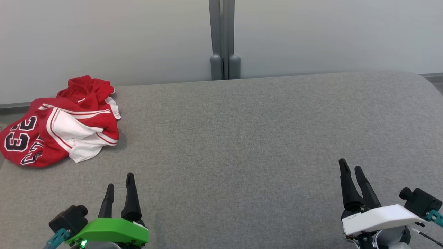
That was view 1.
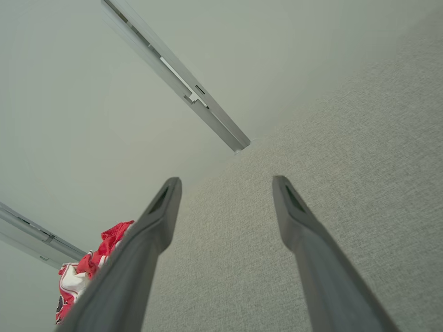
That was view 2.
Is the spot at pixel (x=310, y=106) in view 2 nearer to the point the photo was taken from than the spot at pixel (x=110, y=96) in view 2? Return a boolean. true
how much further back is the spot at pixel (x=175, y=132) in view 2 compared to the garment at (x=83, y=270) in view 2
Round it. 0.34 metres
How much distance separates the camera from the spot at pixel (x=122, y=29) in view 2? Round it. 0.63 metres
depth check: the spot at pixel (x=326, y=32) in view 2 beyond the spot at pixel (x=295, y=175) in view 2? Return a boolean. true
